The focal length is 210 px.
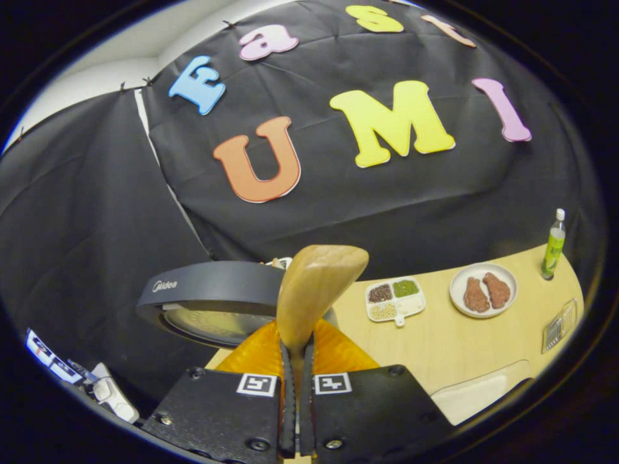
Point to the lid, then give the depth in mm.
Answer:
(211, 299), 118 mm

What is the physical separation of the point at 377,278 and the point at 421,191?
399 millimetres

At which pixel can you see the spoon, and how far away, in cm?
[318, 284], 8.5 cm

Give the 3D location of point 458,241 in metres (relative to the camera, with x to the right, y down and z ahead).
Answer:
(0.553, 0.035, 0.617)

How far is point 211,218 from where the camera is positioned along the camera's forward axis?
725 millimetres

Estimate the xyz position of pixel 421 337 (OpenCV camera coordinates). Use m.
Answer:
(0.275, 0.281, 0.379)

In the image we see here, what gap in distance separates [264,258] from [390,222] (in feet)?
1.612

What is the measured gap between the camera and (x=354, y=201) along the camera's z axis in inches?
26.19

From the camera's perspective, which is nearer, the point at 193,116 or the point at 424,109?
the point at 424,109

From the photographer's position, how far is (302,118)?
573 mm

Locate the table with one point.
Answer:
(460, 348)

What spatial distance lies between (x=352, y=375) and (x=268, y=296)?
84 millimetres

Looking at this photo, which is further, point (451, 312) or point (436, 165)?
point (436, 165)

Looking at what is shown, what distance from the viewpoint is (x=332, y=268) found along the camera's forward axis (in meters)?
0.083

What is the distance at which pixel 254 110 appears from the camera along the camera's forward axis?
0.553 meters

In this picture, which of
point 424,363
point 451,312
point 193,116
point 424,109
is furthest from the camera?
point 193,116

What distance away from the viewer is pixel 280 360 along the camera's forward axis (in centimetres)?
8.2

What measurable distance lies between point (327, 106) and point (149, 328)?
53.25 inches

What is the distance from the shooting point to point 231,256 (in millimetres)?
819

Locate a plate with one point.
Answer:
[483, 291]

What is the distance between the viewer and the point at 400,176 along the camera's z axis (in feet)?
1.976

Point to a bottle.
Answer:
(553, 245)

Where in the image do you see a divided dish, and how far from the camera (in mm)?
(394, 299), 516 mm
